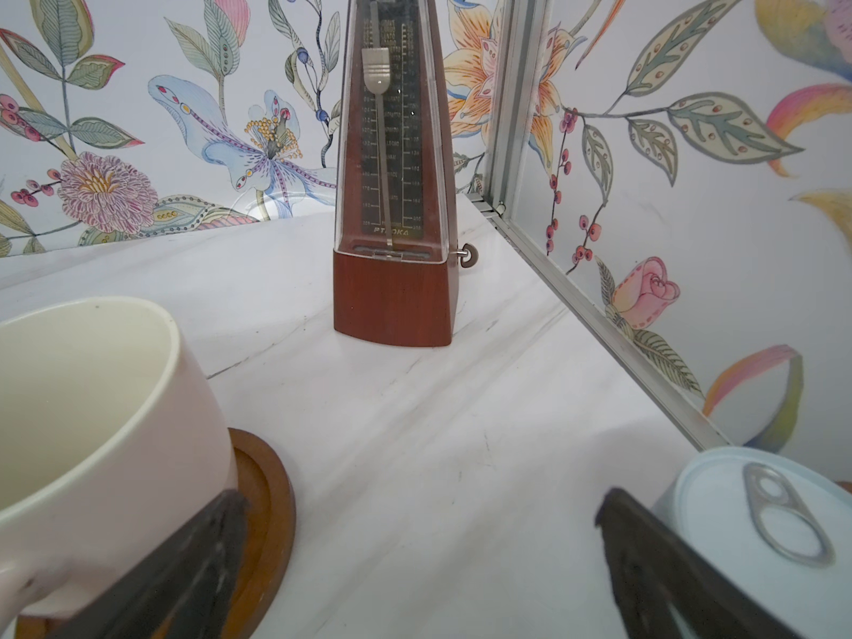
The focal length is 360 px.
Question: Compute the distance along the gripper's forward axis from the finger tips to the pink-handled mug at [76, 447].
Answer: approx. 5 cm

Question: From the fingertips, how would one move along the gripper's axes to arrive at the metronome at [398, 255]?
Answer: left 1 cm; up 1 cm; forward 17 cm

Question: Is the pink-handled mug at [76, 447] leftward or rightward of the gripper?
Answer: left

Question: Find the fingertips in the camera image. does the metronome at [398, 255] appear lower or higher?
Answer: higher

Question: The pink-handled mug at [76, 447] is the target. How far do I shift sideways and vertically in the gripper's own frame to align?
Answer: left 14 cm; down 3 cm

